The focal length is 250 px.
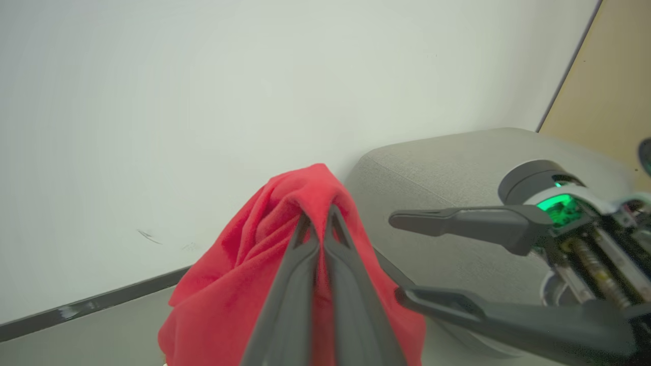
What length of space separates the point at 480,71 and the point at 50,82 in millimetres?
1183

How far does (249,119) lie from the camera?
1.799 feet

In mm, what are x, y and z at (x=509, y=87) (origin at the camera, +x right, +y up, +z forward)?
(854, 412, 1113)

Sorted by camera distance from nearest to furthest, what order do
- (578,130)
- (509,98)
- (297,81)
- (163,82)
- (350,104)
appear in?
(163,82), (297,81), (350,104), (509,98), (578,130)

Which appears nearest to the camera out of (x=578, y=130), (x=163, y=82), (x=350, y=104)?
(x=163, y=82)

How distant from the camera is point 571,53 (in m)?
1.272

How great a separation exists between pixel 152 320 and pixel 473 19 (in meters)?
1.211

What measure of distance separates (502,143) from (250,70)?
2.741 ft

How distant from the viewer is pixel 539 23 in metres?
0.989

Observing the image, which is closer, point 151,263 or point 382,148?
point 151,263

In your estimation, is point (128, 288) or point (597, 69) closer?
point (128, 288)

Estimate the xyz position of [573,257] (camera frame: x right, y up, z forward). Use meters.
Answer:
(0.139, -0.044, 0.131)

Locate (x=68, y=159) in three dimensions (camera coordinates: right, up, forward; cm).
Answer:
(-43.4, 3.0, 40.8)

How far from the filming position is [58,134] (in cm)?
38.6

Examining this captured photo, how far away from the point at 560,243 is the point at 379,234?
53.7 centimetres

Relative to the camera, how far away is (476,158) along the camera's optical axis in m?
0.640

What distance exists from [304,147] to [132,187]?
1.265 ft

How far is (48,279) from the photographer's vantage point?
1.541 ft

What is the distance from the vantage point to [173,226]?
1.873ft

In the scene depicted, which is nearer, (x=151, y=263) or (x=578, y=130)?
(x=151, y=263)

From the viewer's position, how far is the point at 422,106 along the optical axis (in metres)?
0.839

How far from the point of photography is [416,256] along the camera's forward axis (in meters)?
0.573

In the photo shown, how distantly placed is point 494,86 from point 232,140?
1079mm
